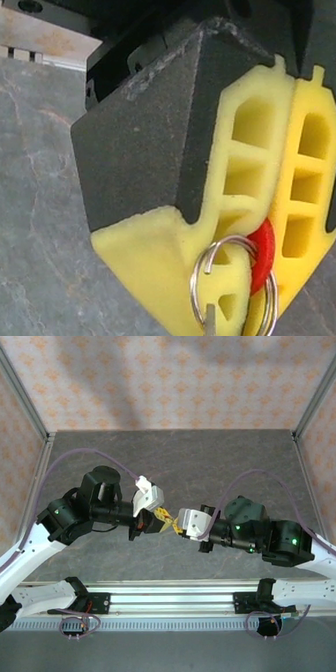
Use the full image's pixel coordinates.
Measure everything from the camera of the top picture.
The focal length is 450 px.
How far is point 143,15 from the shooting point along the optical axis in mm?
112

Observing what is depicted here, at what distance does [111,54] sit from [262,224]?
6.2 cm

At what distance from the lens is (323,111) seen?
105 mm

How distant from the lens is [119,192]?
0.325 ft

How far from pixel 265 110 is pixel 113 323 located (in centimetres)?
40.7

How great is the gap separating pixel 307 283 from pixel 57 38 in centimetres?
53.1

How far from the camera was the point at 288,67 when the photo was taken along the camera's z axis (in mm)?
98

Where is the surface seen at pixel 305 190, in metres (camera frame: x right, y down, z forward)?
(0.034, 0.005, 0.108)

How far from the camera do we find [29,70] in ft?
2.15

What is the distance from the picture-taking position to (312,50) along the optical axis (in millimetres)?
101

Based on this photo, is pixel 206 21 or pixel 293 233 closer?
pixel 206 21

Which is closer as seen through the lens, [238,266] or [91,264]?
[238,266]

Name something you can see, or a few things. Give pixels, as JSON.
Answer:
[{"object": "keyring", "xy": [264, 255]}]

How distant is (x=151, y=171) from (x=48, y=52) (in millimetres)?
715

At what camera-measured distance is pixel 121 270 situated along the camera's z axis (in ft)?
0.34

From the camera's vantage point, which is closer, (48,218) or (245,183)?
(245,183)

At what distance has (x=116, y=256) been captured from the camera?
10.1cm

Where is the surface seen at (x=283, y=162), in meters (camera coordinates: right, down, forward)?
(0.026, -0.001, 0.099)
